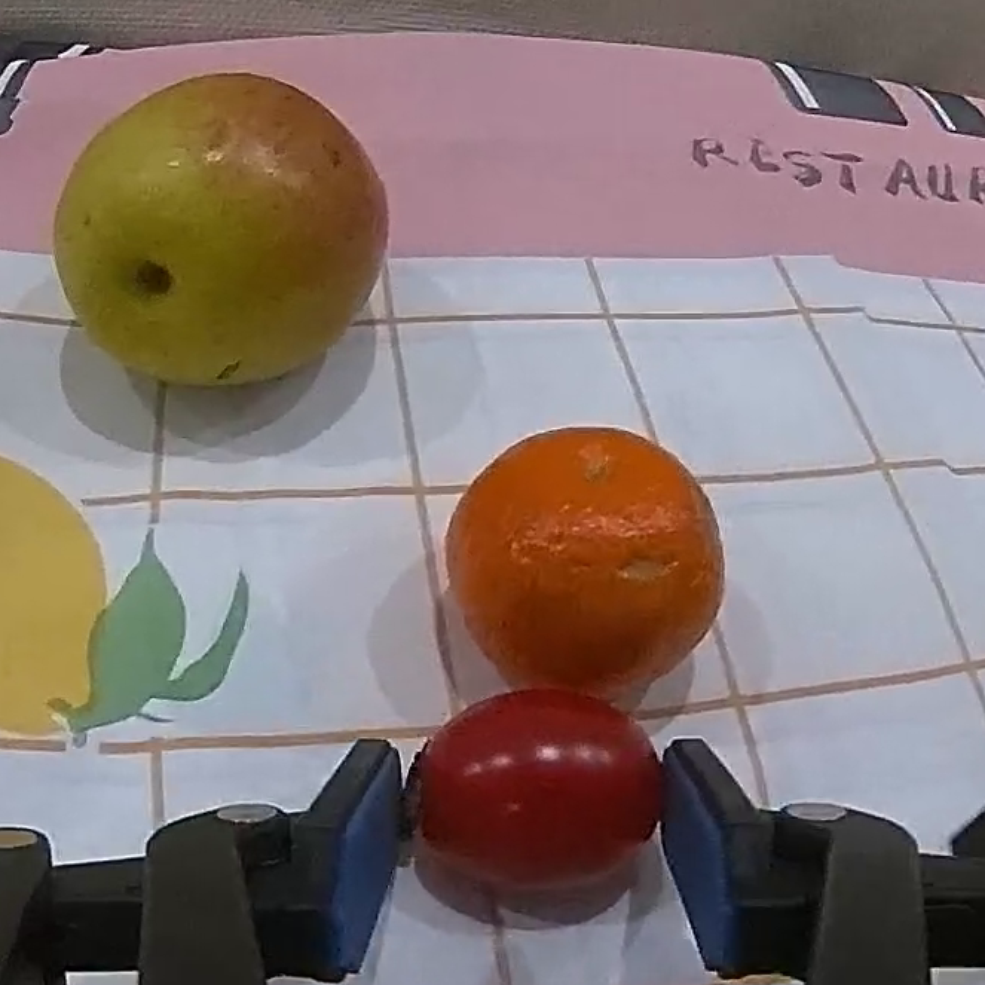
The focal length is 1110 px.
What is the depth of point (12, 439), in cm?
19.5
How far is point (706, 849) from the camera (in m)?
0.122
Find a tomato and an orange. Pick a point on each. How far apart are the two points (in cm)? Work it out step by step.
Tomato: pixel (540, 789), depth ≈ 14.7 cm
Orange: pixel (581, 548), depth ≈ 16.4 cm
Difference across the image ≈ 3.3 cm
Depth difference = 16.4 − 14.7 = 1.7 cm
Straight-line distance = √(difference across the image² + depth difference²) = √(3.3² + 1.7²) = 3.7 cm
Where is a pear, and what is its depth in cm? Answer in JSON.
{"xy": [226, 213], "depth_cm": 18.0}
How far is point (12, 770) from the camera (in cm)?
15.6
